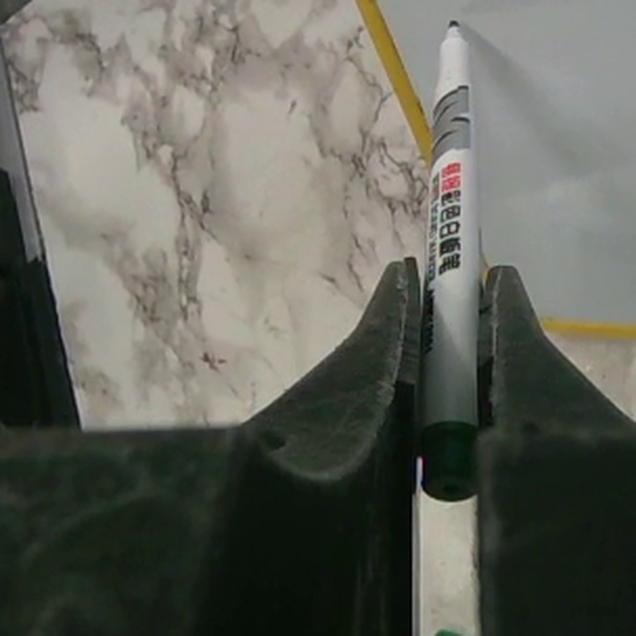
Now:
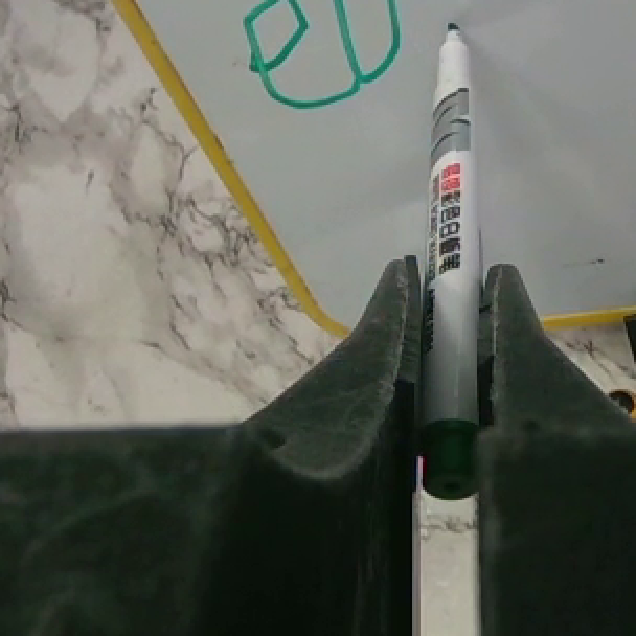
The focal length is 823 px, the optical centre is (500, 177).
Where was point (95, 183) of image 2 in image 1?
[296, 112]
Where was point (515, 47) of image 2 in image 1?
out of view
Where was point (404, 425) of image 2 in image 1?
on the gripper
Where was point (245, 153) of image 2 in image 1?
hidden
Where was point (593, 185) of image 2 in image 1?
out of view
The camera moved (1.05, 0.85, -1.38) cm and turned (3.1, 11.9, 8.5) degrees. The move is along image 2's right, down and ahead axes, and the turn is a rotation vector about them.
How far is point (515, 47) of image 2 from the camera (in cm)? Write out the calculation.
Same point in image 1: out of view, so can't triangulate
Estimated depth ≈ 22.3 cm
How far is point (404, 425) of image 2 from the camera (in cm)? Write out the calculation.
Same point in image 1: it moves with the camera, so can't triangulate
Estimated depth ≈ 8.8 cm
